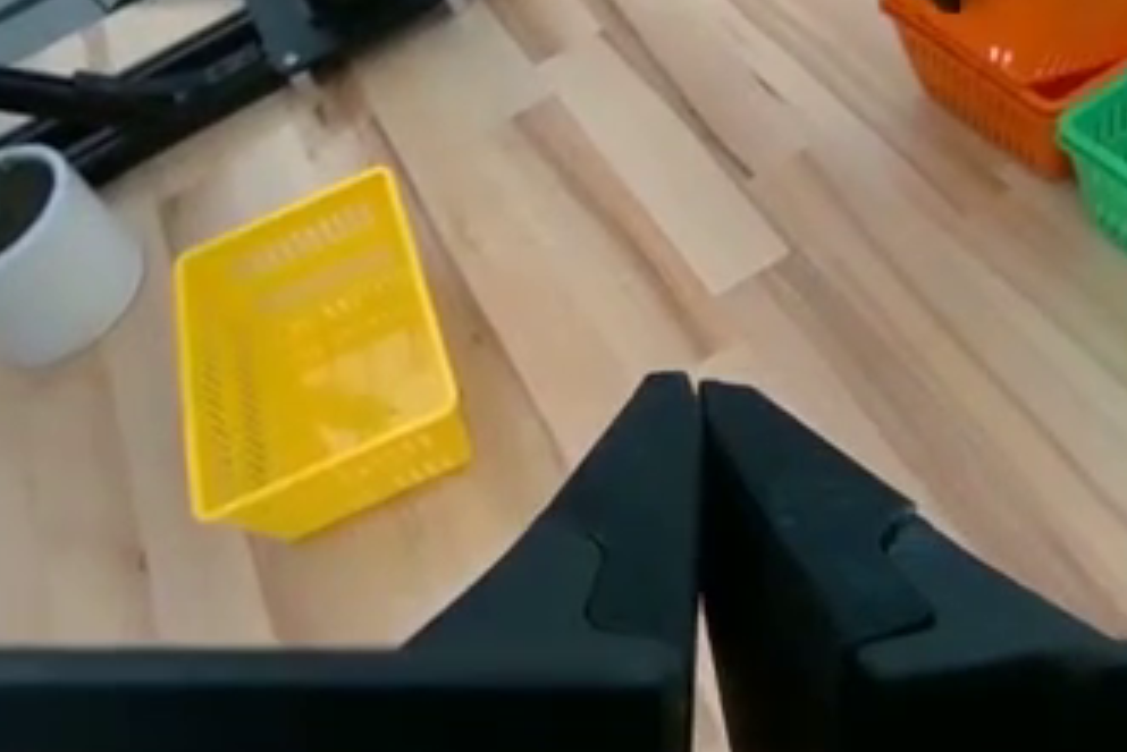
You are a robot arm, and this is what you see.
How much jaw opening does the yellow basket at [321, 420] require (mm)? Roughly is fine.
119 mm
